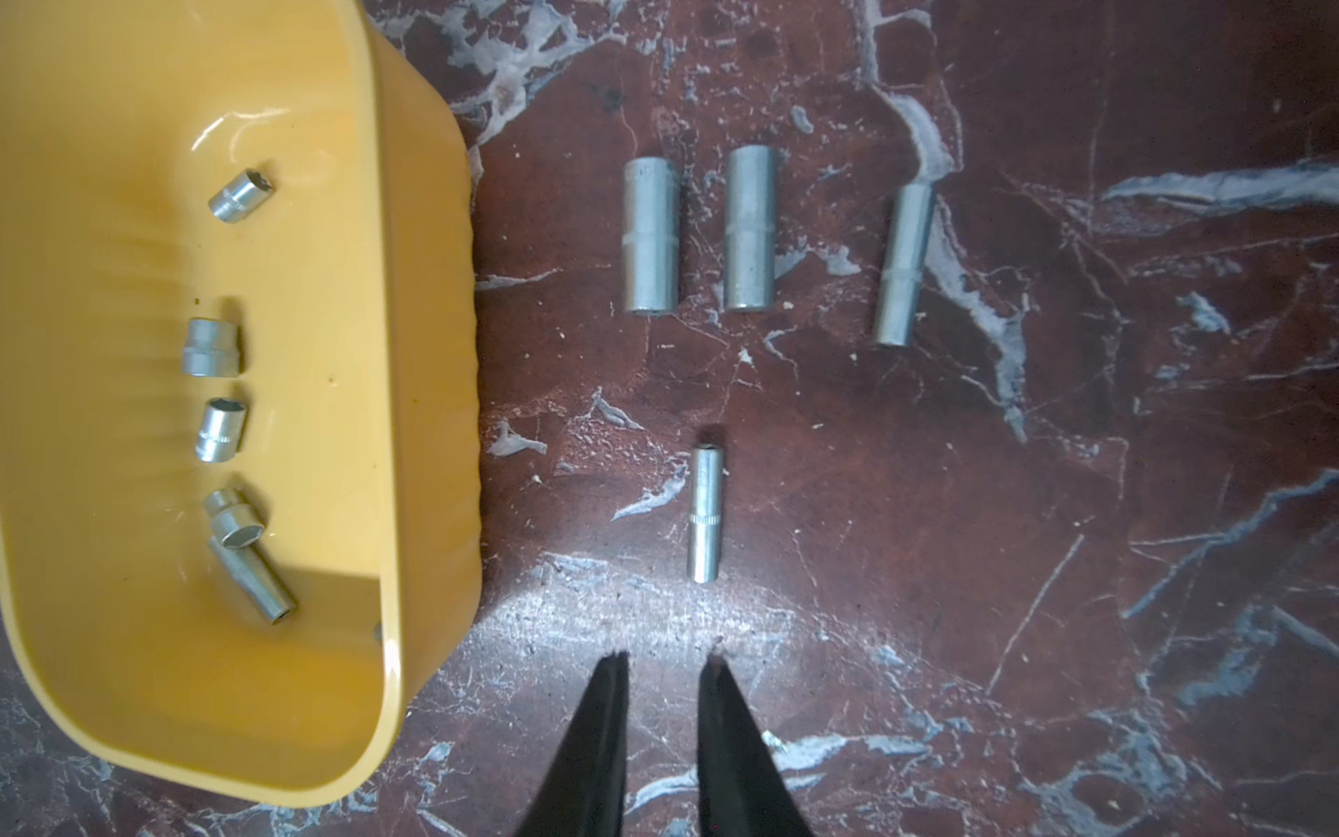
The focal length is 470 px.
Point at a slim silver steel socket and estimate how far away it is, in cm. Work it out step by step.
Pixel: (708, 457)
Edges: (703, 582), (708, 444)
Span in pixels = √((708 - 703)² + (582 - 444)²) = 138 px
Real span ≈ 5.0 cm
Distance from the camera = focal length × real span / span in pixels = 470 × 5.0 / 138 = 17.0 cm
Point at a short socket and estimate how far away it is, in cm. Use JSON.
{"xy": [234, 524], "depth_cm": 20.8}
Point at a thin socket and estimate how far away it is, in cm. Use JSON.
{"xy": [750, 169], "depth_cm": 15.2}
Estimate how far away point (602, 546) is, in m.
0.191
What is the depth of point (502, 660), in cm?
20.6
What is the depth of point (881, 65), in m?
0.155
